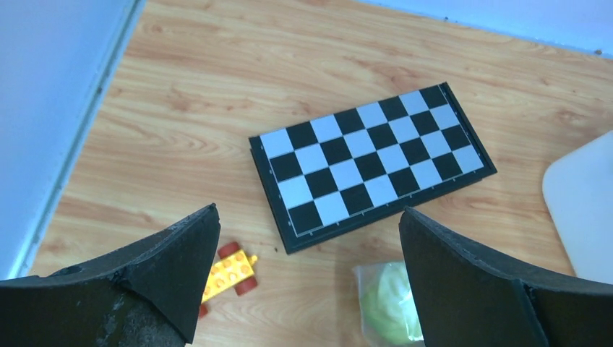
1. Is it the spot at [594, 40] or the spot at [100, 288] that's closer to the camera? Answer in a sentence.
It's the spot at [100, 288].
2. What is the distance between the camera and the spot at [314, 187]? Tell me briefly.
40.1cm.
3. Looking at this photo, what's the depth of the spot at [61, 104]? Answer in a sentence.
It's roughly 42.3cm from the lens.
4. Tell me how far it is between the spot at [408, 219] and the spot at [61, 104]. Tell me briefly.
Estimated: 49.5cm.
